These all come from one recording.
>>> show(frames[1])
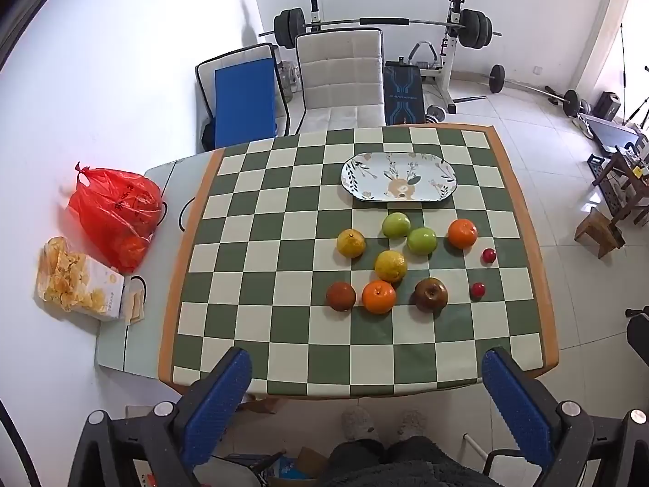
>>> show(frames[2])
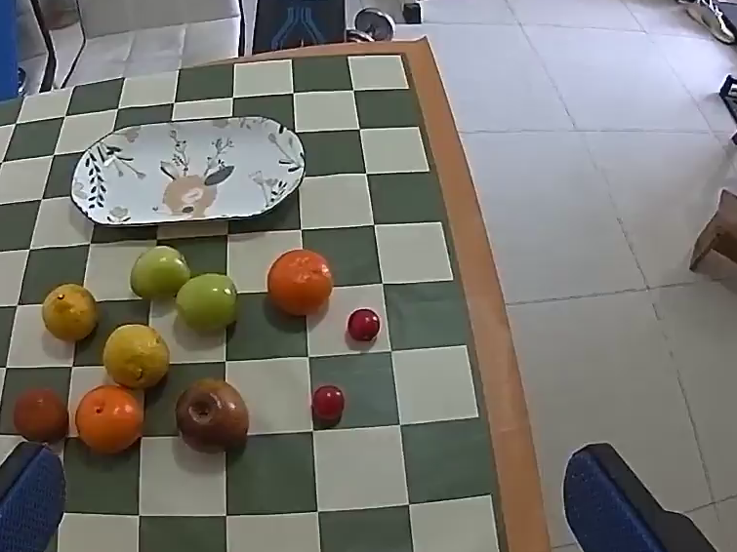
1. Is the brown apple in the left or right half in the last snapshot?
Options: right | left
left
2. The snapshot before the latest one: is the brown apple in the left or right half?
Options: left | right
right
